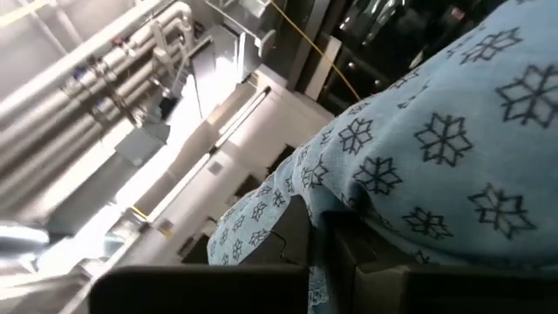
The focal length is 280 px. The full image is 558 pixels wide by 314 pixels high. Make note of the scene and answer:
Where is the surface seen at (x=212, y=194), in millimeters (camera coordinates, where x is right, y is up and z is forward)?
(-921, -455, 3759)

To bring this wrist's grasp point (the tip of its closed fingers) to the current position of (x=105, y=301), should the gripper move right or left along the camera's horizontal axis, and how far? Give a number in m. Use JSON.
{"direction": "left", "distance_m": 0.033}

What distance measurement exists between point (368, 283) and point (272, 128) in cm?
396.9

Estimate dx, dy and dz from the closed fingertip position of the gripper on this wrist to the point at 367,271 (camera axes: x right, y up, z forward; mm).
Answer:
(7, -3, -54)

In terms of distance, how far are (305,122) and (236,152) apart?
3.480 ft

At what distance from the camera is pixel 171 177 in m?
3.560

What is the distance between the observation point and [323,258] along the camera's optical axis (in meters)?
0.085

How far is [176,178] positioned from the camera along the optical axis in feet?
11.688

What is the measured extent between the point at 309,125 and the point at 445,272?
405.4 centimetres

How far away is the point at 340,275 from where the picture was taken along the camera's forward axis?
69mm

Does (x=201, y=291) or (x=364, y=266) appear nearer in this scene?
(x=201, y=291)

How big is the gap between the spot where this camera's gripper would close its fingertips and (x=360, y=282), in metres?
0.054

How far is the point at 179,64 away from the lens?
260.3 cm

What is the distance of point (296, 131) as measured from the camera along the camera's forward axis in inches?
157.67

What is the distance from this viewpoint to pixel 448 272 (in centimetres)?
3.6

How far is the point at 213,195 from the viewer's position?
3.759 m

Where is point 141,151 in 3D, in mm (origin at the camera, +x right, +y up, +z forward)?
(-1221, 82, 2454)

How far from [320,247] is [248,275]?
0.055 metres

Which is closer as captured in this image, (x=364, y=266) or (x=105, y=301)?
(x=105, y=301)

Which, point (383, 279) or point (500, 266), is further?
point (500, 266)

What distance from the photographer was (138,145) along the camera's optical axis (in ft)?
8.038

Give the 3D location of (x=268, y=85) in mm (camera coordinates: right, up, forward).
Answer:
(-194, 1080, 4079)

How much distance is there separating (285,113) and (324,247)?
4.022 metres
